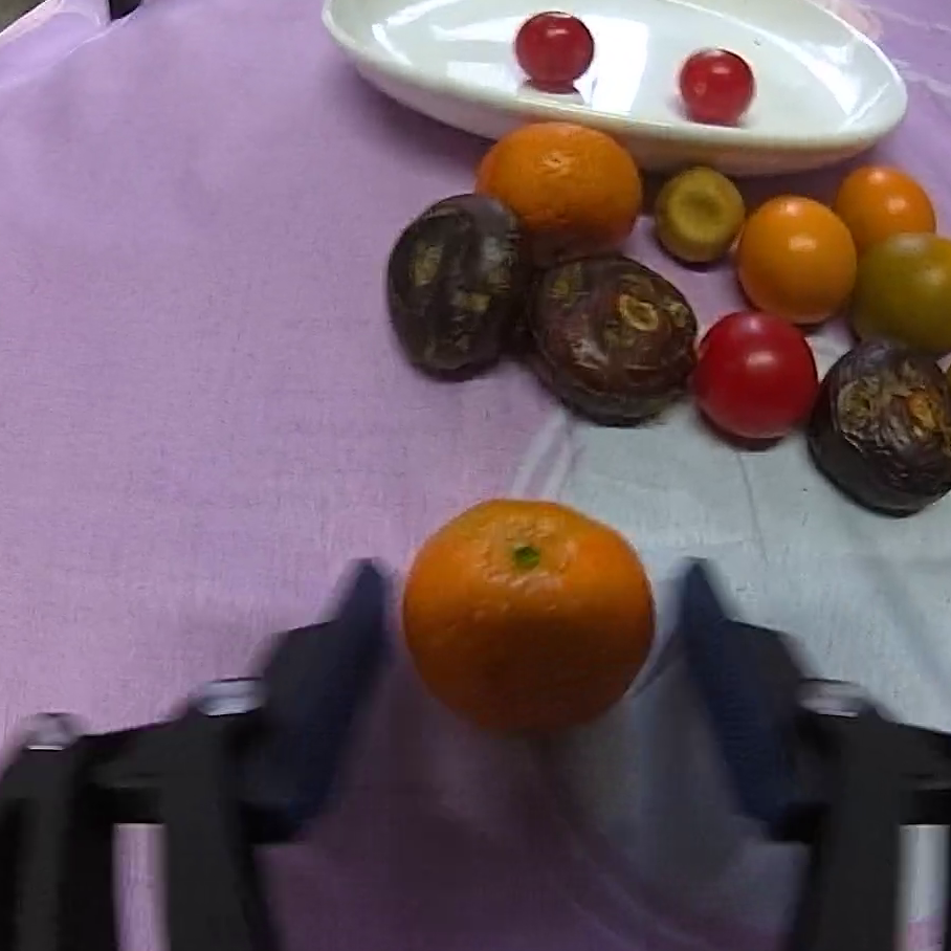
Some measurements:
From this photo, how wide is the orange mandarin located at 528,617? No need to be exact. Write numbers in words.
Answer:
four centimetres
